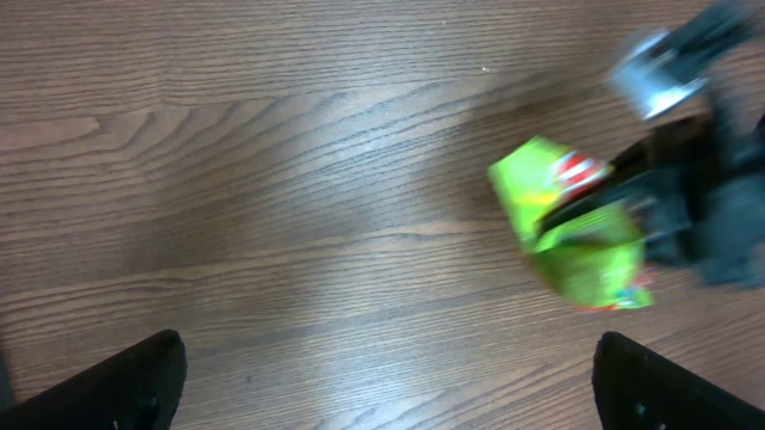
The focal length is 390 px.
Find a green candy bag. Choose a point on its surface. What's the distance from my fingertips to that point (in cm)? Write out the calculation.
Where the fingertips would meet: at (380, 353), depth ≈ 9.5 cm
Green candy bag: at (586, 256), depth ≈ 24.4 cm
Ahead = object depth − fingertip depth = 24.4 − 9.5 = 14.9 cm
Right of the fingertips ≈ 12.9 cm
Down from the fingertips ≈ -0.9 cm
Distance = √(ahead² + right² + down²) = √(14.9² + 12.9² + (-0.9)²) = 19.7 cm
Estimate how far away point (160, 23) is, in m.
0.286
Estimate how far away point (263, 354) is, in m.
0.333
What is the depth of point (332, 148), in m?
0.322
